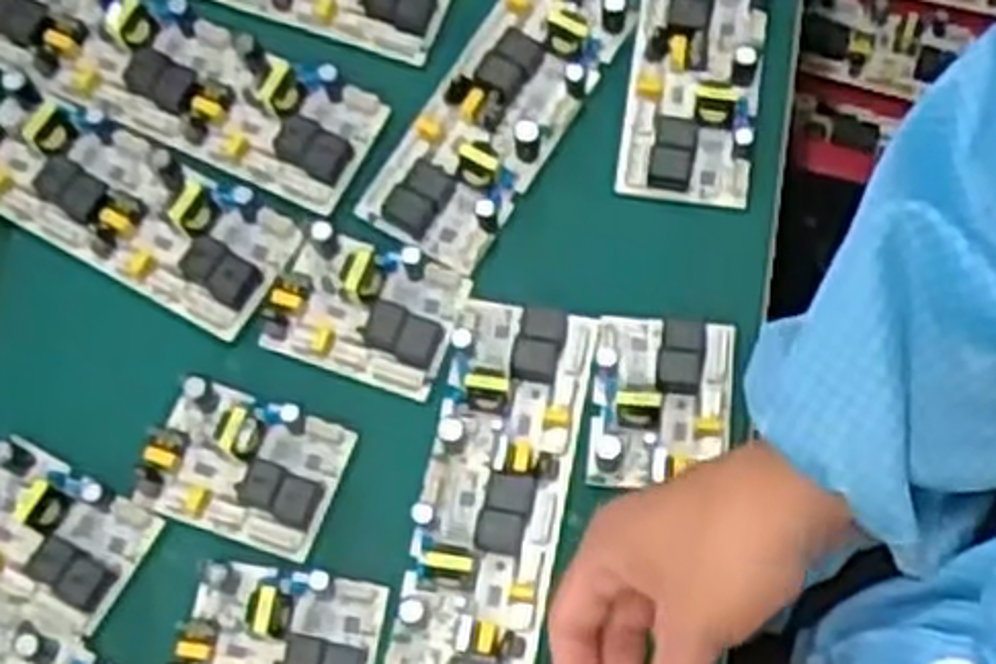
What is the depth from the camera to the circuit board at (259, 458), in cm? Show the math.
Edge pixels: (152, 432), (334, 497)
True span across the view ≈ 8.5 cm
Apparent span = √((334 - 152)² + (497 - 432)²) = 193 px
Focal length ≈ 1480 px
Distance = focal length · true span / apparent span = 1480 · 8.5 / 193 = 65.2 cm
